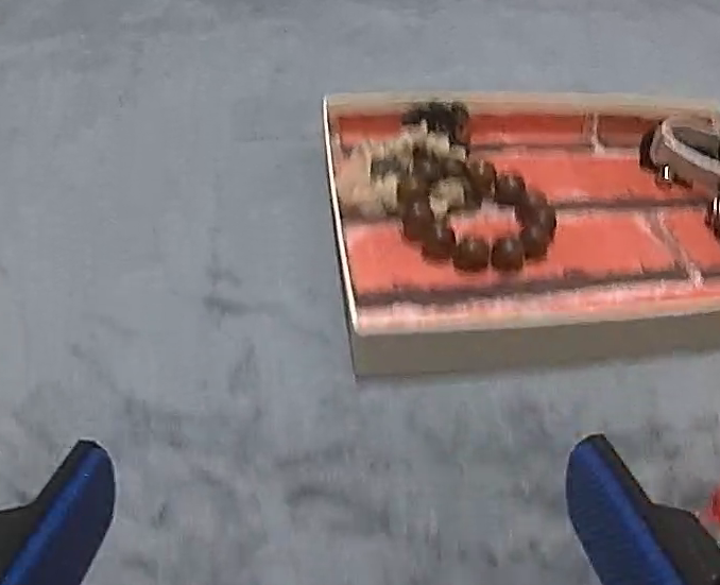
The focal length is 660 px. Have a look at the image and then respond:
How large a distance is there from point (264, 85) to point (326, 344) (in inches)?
12.53

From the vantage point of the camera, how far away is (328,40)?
63.7 cm

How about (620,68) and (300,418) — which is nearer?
(300,418)

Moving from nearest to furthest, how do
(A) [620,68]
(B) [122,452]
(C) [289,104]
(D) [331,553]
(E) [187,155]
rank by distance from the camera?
(D) [331,553] < (B) [122,452] < (E) [187,155] < (C) [289,104] < (A) [620,68]

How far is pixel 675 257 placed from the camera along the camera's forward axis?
0.365 meters

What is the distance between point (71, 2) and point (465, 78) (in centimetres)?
57.3

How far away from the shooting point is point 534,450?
260 mm

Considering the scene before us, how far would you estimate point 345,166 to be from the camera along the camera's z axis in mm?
409

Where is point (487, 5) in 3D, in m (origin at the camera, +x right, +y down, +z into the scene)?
(0.160, -0.351, 0.742)

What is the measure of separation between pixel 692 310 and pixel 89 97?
50.5cm

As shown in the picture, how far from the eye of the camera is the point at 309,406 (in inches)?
11.07

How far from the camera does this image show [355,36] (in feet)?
2.111

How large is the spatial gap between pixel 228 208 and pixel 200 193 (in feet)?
0.089

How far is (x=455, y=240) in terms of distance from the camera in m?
0.352

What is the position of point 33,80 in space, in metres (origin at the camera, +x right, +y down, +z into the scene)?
(-0.324, -0.209, 0.568)

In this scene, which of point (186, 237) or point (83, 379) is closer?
point (83, 379)

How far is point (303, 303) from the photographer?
1.089 ft
